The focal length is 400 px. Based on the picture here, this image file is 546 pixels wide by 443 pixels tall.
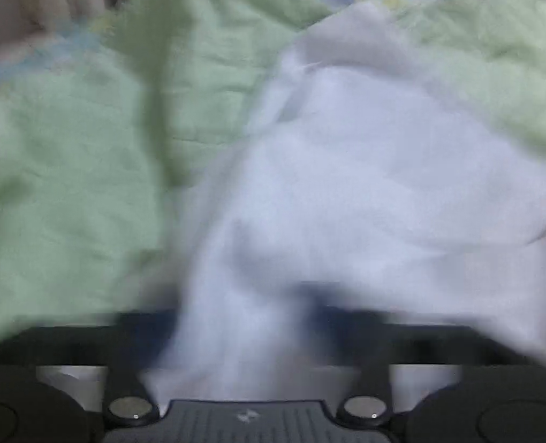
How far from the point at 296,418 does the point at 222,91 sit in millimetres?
293

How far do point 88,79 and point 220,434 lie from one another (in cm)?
43.4

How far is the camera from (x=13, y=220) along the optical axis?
29.8 cm

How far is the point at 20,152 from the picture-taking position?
318mm

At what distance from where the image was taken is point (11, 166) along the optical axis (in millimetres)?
303

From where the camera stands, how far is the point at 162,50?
13.00 inches

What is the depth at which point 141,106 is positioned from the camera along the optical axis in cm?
35.1

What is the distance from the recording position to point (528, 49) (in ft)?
1.232

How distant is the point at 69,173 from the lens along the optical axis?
328 millimetres

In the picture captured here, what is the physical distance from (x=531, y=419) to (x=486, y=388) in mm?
12

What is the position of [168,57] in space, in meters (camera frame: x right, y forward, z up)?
(-0.090, 0.323, 0.145)

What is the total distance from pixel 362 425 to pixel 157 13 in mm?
386

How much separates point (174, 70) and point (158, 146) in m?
0.068

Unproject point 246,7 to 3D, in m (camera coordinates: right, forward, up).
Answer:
(-0.022, 0.332, 0.197)

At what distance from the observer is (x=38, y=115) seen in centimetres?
35.3

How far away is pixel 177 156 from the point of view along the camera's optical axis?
0.973ft

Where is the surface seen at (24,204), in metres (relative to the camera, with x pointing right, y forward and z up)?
(-0.220, 0.308, 0.013)

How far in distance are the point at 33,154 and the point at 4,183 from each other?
0.054m
